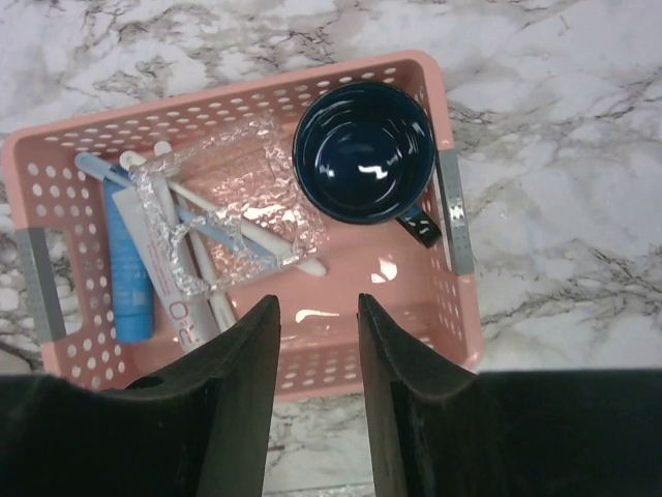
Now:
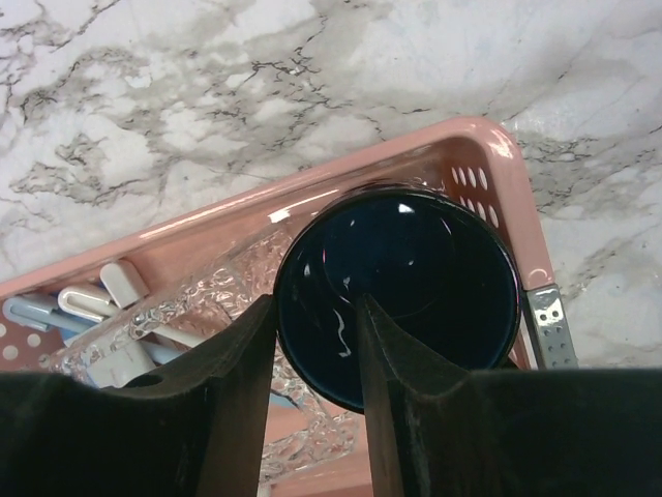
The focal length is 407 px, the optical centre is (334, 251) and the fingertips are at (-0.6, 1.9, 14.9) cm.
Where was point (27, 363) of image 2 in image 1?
[79, 205]
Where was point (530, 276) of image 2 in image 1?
[441, 144]
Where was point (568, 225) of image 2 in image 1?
[476, 165]
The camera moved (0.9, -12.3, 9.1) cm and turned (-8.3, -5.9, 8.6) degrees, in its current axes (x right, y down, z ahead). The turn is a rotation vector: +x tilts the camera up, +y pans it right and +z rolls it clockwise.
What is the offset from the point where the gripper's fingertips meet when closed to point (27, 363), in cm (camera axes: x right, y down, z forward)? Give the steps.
Match in image 1: (79, 205)
Lens distortion: small
Corrected for the turn = (79, 205) rotated by (8.3, 5.9, -8.6) degrees = (122, 183)
Shift in y = 183 − 363 = -180 px
Pixels from centre = 183 − 251 = -68 px
Depth = (focal length × move down − pixels from centre × move ahead) ÷ shift = (407 × (-12.3) − (-68) × 9.1) ÷ (-180) = (-5006.1 − (-618.8)) ÷ (-180) = -4387.3 ÷ (-180) = 24.4 cm
Right of the camera ≈ -18.7 cm
Down from the camera ≈ 6.9 cm
Offset = (right, down, depth) − fingertips = (-18.7, 6.9, 24.4) − (-0.6, 1.9, 14.9) = (-18.1, 5.0, 9.5) cm
Would the fingertips close on that exact spot? no
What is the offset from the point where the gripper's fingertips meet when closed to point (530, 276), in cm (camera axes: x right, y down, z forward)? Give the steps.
Match in image 1: (441, 144)
Lens distortion: small
Corrected for the turn = (441, 144) rotated by (8.3, 5.9, -8.6) degrees = (471, 54)
Shift in y = 54 − 276 = -222 px
Pixels from centre = 54 − 251 = -197 px
Depth = (focal length × move down − pixels from centre × move ahead) ÷ shift = (407 × (-12.3) − (-197) × 9.1) ÷ (-222) = (-5006.1 − (-1792.7)) ÷ (-222) = -3213.4 ÷ (-222) = 14.5 cm
Right of the camera = (x − centre x) × depth ÷ focal length = (530 − 334) × 14.5 ÷ 407 = 7.0 cm
Down from the camera = (y − centre y) × depth ÷ focal length = (276 − 251) × 14.5 ÷ 407 = 0.9 cm
Offset = (right, down, depth) − fingertips = (7.0, 0.9, 14.5) − (-0.6, 1.9, 14.9) = (7.6, -1.0, -0.4) cm
Would the fingertips close on that exact spot? no
